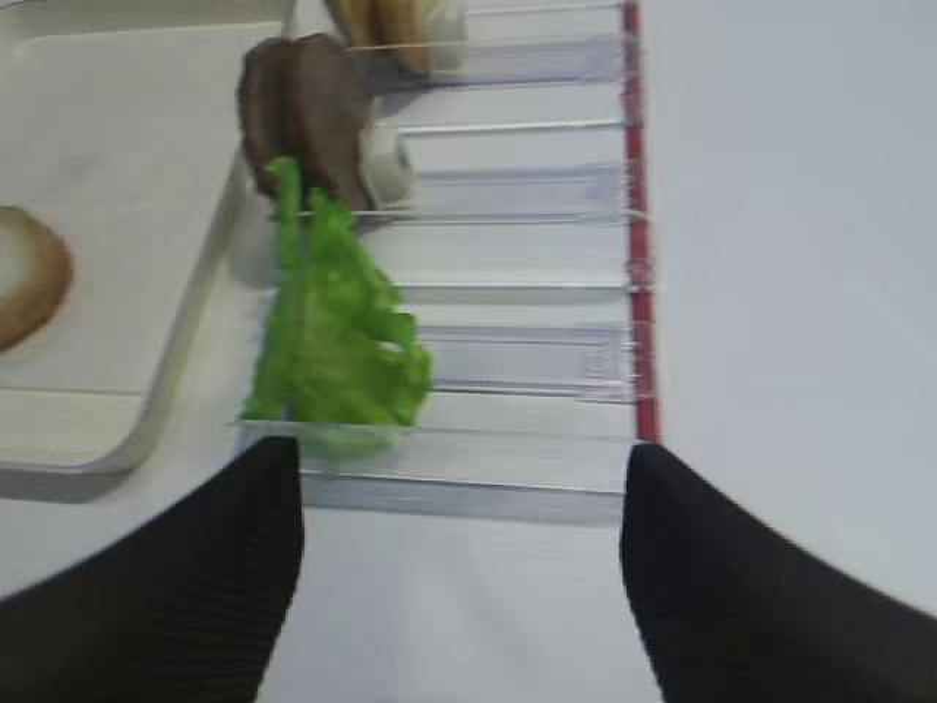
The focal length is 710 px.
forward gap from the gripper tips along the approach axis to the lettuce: 16.1 cm
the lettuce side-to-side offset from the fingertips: 5.1 cm left
